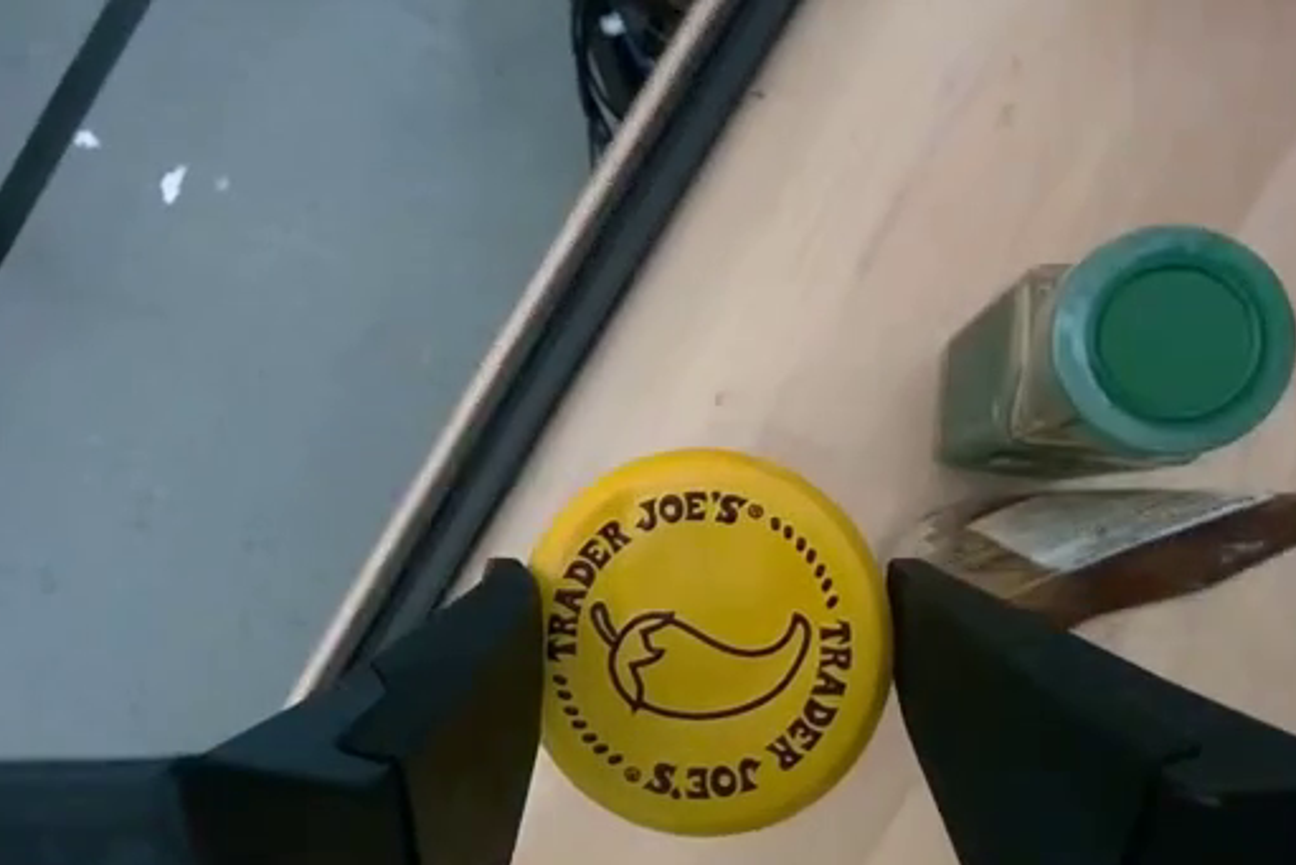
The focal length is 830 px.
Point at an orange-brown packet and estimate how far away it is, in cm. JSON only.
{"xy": [1129, 539], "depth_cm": 14.6}
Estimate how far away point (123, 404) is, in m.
1.20
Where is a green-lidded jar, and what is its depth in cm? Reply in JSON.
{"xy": [1129, 348], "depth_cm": 14.9}
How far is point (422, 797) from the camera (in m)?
0.06
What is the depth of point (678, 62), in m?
0.26
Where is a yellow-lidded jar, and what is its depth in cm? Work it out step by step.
Pixel: (703, 643)
Edge pixels: (702, 449), (725, 834)
Size in the image = sqrt((725 - 702)**2 + (834 - 449)**2) = 386 px
Real size ~ 4.5 cm
Depth = focal length * real size / size in the image = 830 * 4.5 / 386 = 9.7 cm
